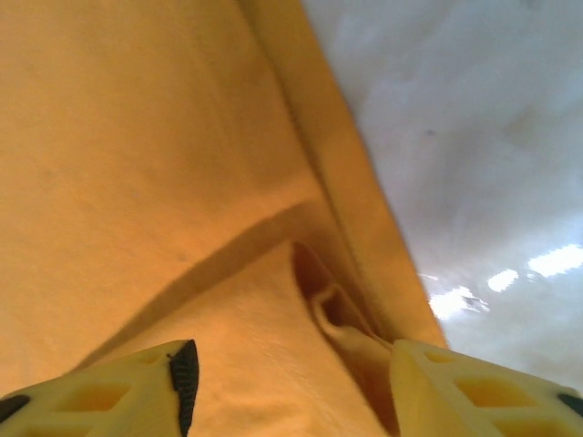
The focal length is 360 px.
Give me the depth of pixel (357, 339). Report lengths in mm. A rough figure will do.
116
What's the distance from my viewpoint to pixel (254, 321)? Report lengths in mm. A rough figure will do.
122
Work out how far pixel (257, 315) is from the camera's viewpoint. Report lengths in mm. A rough figure will do.
121
depth from camera for pixel (211, 339)
Report lengths in mm. A rough figure will do.
132
